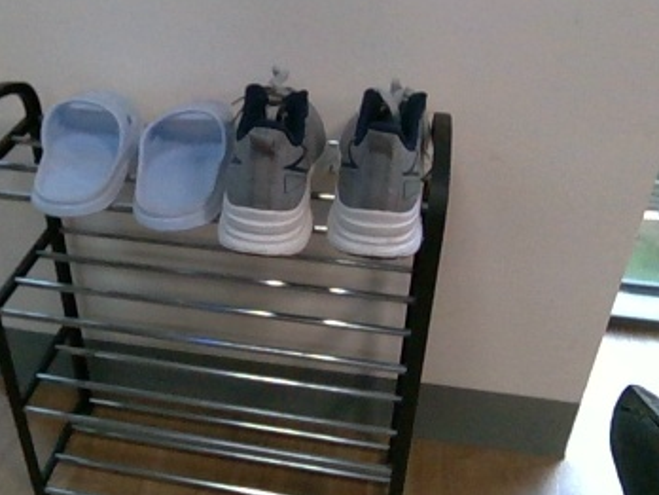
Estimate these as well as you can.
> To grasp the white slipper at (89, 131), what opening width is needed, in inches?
Around 3.6 in
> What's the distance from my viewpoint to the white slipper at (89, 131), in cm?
Around 74.4 cm
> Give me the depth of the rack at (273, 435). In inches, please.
Around 44.4 in
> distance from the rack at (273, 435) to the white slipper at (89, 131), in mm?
Around 590 mm
